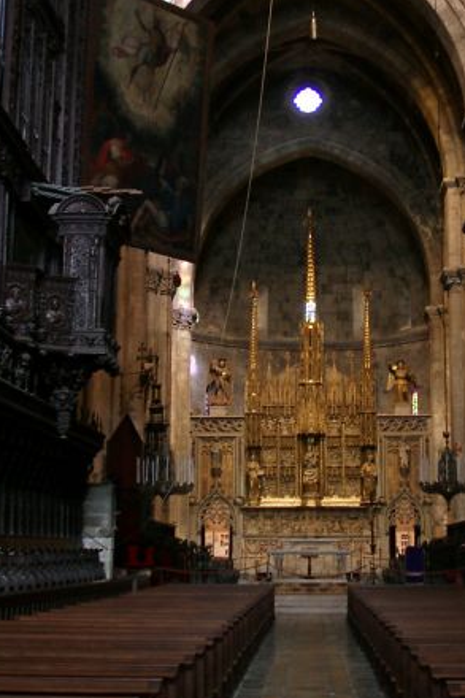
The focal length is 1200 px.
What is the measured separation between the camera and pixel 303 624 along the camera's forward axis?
764 inches

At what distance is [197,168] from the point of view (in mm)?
19189

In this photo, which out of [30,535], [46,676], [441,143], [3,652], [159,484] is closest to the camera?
[46,676]

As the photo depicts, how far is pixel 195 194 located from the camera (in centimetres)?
1908

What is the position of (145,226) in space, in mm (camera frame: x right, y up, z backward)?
(-1344, 1896, -18550)

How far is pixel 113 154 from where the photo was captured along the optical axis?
18.3m

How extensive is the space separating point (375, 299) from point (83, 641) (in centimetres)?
3350

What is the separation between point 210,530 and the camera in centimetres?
3463

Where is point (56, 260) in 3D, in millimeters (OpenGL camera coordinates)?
(-2390, 1202, -16462)

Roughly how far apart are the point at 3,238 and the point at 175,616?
20.0 feet

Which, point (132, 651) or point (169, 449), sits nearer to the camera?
point (132, 651)

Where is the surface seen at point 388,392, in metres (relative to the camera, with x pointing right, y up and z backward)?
(4.85, -1.36, -37.47)

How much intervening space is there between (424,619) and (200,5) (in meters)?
22.3

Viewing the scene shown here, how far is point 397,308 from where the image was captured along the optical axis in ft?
127

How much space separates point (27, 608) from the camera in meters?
10.7

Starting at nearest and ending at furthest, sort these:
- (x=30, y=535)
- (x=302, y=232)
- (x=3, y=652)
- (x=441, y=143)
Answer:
1. (x=3, y=652)
2. (x=30, y=535)
3. (x=441, y=143)
4. (x=302, y=232)

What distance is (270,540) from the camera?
33536mm

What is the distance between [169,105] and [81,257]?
5265 millimetres

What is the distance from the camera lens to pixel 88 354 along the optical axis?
541 inches

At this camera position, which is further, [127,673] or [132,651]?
[132,651]

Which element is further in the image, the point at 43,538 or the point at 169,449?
the point at 169,449

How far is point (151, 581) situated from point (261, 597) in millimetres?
5635

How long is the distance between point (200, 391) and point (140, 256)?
1113 cm
